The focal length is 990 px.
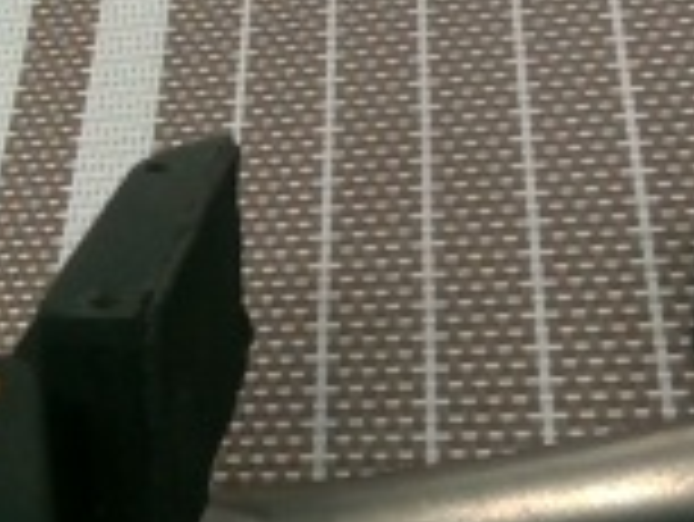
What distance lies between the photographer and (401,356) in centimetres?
11.6

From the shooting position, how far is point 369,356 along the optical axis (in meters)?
0.117

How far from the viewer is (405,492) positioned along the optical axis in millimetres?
106

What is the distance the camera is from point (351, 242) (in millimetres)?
123

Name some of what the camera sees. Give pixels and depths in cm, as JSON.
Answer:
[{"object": "knife", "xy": [610, 487], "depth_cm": 10.1}]

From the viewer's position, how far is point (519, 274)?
11.7 centimetres

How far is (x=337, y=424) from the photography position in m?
0.115

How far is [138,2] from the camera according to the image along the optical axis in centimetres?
14.6

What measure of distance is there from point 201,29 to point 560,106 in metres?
0.053

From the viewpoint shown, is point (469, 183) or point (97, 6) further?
point (97, 6)

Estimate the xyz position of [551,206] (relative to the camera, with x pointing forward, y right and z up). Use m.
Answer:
(0.119, 0.025, 0.007)

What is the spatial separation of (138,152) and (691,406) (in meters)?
0.078

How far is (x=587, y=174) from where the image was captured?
0.119 metres

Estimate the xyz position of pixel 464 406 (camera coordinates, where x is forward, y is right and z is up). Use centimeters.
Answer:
(11.2, 1.3, -1.6)

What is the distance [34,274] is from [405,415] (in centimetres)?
5.4

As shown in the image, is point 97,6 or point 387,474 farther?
point 97,6

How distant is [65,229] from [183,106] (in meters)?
0.023
